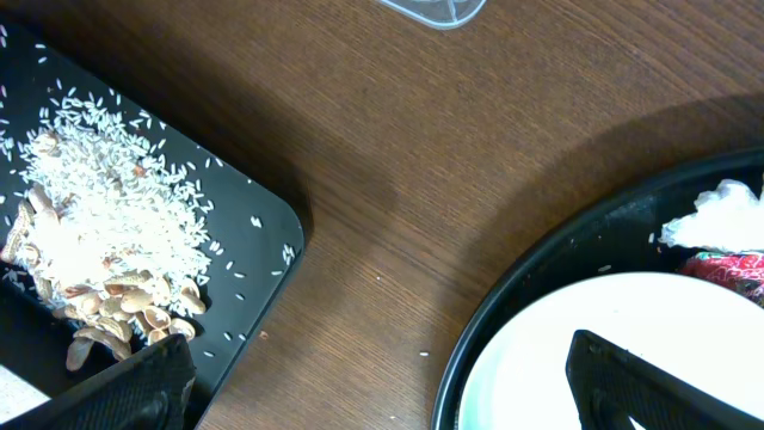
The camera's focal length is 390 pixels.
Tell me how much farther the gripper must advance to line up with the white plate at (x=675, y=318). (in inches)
3.9 inches
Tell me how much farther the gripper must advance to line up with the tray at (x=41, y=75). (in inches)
7.3 inches
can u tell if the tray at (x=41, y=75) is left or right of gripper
left
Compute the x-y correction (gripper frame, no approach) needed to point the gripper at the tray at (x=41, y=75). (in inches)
left by 8.5 inches; up by 1.8 inches
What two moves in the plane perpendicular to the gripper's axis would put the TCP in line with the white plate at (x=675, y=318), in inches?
right by 6.5 inches; down by 2.9 inches
